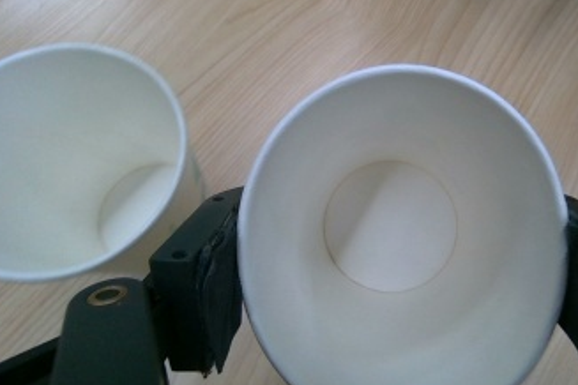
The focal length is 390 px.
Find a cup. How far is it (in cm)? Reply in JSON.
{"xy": [403, 211], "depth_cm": 13.5}
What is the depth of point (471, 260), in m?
0.116
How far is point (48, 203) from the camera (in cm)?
14.7
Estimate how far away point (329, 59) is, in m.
0.218
